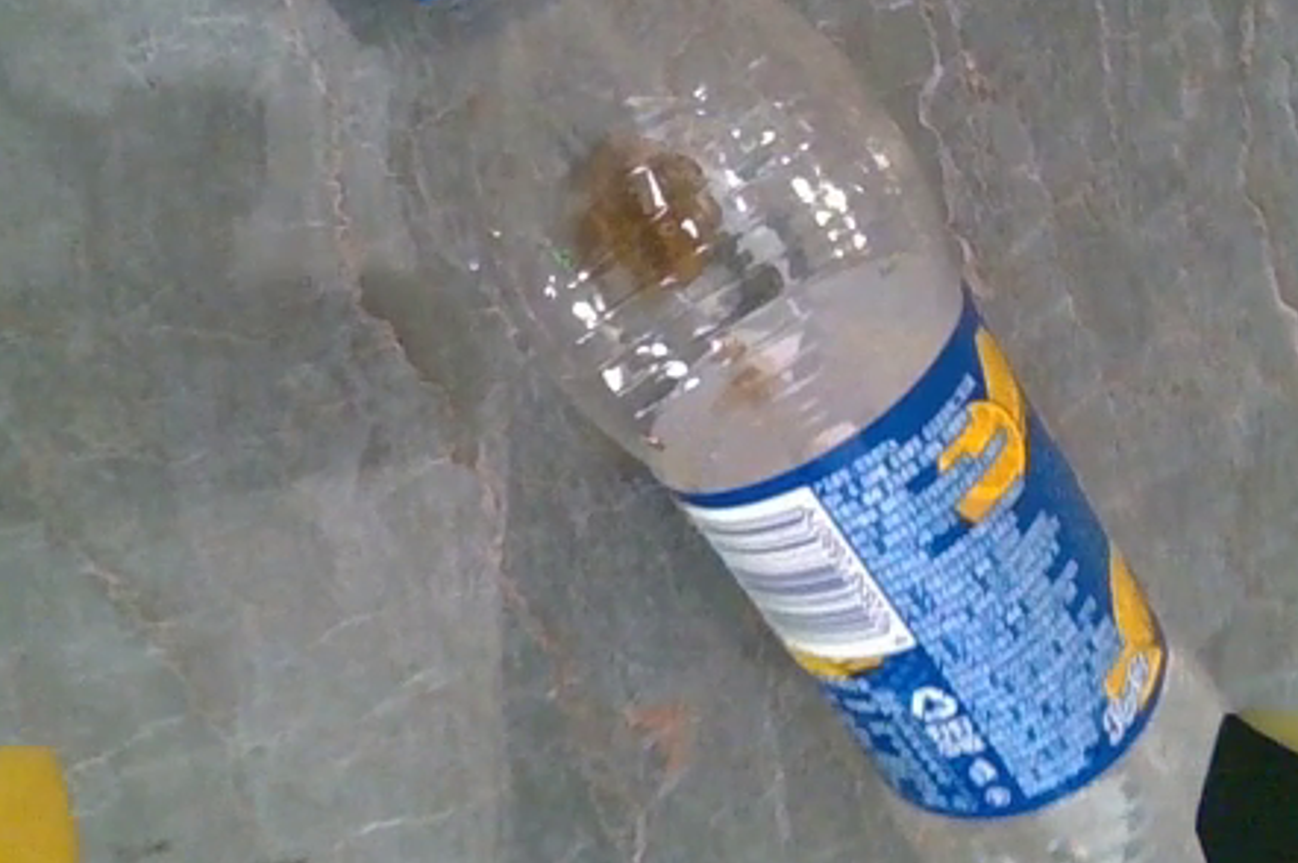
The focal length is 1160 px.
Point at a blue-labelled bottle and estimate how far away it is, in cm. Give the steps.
Position in the image: (706, 227)
Opposite edges: (682, 503), (963, 291)
Span in the image = √((963 − 682)² + (503 − 291)²) = 352 px
Physical span ≈ 5.2 cm
Depth = focal length × physical span ÷ span in the image = 1160 × 5.2 ÷ 352 = 17.1 cm
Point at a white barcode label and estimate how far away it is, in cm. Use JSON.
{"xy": [785, 550], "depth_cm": 16.9}
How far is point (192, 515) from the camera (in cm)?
18.6
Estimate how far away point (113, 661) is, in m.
0.185
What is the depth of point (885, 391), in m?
0.159
